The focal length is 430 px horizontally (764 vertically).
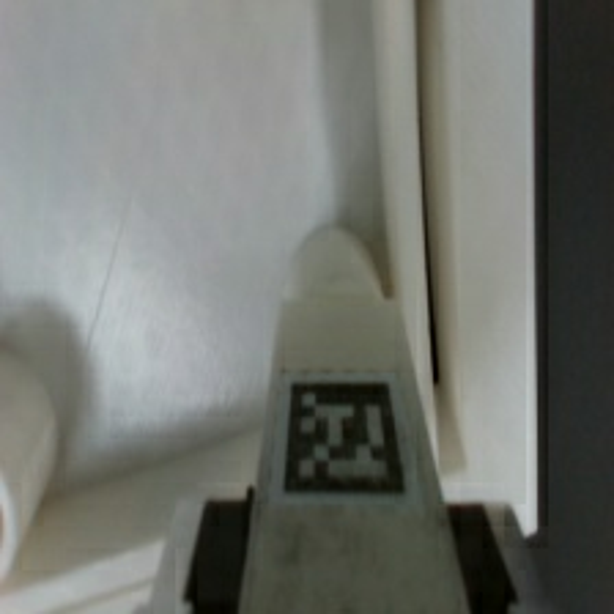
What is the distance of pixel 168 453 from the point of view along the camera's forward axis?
155 millimetres

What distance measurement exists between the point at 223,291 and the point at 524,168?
90 mm

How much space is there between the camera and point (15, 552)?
13.4 cm

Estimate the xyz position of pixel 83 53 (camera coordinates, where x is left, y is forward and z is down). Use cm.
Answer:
(6.6, 12.6, -4.1)

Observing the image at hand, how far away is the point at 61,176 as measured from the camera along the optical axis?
0.438 ft

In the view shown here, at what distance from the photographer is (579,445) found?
15.9 centimetres

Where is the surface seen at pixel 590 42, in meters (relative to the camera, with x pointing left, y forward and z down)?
(-0.083, 0.128, -0.043)

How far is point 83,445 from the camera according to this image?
0.15 meters

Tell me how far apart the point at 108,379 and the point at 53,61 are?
0.06 meters

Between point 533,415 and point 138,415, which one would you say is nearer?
point 533,415

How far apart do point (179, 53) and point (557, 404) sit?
14.3 cm

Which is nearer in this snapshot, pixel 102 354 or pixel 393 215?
pixel 393 215

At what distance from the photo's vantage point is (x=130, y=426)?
15.2 cm

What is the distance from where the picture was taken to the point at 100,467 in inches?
6.13

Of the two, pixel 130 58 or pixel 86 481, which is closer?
pixel 130 58

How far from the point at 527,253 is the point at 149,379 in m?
0.12

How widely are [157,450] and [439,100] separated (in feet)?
0.38

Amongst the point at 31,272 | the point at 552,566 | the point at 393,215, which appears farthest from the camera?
the point at 552,566

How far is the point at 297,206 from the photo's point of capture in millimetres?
136

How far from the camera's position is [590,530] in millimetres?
167

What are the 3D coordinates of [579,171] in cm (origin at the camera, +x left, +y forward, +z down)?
(-8.4, 13.7, -2.3)

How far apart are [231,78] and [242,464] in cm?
7.1

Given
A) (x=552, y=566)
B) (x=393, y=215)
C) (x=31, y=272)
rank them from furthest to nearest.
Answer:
(x=552, y=566), (x=31, y=272), (x=393, y=215)
